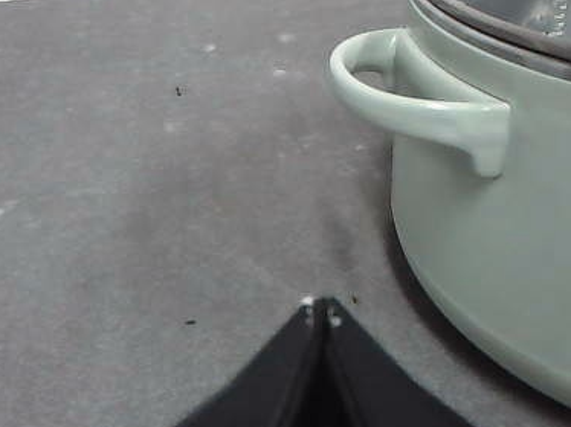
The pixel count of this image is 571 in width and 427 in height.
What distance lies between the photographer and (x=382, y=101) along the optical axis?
0.656ft

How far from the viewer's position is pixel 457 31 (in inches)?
8.18

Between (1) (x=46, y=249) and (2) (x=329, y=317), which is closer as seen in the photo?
(2) (x=329, y=317)

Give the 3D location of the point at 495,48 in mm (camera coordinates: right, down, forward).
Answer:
(60, -47, 194)

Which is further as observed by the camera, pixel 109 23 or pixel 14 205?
pixel 109 23

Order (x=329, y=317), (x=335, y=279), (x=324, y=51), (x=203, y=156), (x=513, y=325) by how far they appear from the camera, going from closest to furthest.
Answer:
(x=329, y=317) < (x=513, y=325) < (x=335, y=279) < (x=203, y=156) < (x=324, y=51)

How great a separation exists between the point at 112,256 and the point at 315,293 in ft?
0.35

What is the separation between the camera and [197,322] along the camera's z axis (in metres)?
0.30

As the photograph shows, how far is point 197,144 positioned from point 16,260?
0.13 metres

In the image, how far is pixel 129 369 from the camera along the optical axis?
285 mm

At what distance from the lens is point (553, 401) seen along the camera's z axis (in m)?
0.26

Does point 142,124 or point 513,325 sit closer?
point 513,325

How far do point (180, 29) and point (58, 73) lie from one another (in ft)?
0.40

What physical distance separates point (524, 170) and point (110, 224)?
0.785 feet

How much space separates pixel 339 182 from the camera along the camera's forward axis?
0.39m

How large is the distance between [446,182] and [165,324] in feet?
0.47

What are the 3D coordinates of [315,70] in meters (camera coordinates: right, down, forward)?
(0.023, -0.109, 0.522)

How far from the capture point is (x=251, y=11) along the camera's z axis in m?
0.64

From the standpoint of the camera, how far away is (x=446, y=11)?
215 mm

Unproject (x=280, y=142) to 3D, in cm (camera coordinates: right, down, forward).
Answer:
(-0.3, -4.5, 43.3)

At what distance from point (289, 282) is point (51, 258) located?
0.12m

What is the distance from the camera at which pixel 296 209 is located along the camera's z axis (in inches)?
14.57

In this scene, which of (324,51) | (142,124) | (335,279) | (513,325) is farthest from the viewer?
(324,51)
